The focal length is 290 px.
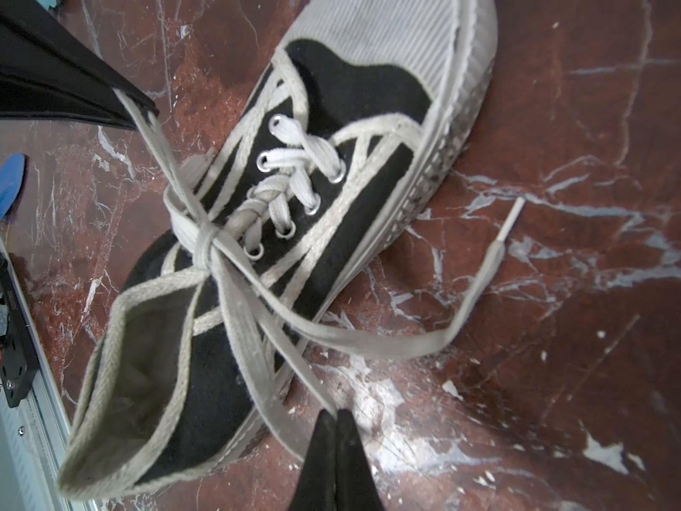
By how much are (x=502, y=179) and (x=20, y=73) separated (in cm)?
18.0

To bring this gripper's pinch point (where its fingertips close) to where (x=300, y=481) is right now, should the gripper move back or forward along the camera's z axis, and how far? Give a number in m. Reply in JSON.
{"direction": "back", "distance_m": 0.029}

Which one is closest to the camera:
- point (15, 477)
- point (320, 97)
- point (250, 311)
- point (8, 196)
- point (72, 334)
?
point (250, 311)

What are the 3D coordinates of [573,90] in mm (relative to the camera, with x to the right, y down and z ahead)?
(86, -57, 110)

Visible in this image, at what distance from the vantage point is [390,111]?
100 millimetres

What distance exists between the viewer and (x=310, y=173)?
0.369 feet

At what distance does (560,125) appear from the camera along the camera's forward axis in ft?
0.36

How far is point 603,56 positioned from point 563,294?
8.1cm

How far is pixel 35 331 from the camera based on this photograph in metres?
0.32

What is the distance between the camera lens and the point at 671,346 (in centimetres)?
9.5

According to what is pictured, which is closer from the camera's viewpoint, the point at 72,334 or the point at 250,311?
the point at 250,311

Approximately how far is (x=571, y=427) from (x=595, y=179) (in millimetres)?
83

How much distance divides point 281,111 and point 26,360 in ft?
1.32

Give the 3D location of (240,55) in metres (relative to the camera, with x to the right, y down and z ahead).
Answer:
(-0.066, -0.124, 0.189)

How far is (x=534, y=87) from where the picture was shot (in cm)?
11.5

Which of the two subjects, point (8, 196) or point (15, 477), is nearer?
point (15, 477)

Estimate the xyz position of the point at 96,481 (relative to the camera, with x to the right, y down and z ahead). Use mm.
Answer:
(-88, 76, 100)

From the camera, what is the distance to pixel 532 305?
0.366ft

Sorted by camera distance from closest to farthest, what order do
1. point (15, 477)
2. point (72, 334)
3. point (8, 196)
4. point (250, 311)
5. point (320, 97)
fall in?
1. point (250, 311)
2. point (320, 97)
3. point (72, 334)
4. point (15, 477)
5. point (8, 196)

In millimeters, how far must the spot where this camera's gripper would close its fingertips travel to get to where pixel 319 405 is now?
60

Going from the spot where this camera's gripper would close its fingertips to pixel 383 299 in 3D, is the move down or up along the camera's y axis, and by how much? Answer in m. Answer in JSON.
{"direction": "up", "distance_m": 0.032}

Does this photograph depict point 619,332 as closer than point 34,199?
Yes

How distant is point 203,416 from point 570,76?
179 millimetres

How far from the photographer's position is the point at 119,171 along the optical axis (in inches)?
9.94

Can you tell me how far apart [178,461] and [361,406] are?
78mm

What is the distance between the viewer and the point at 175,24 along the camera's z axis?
225mm

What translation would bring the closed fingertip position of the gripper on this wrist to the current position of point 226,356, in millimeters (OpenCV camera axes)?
(-36, -18, 7)
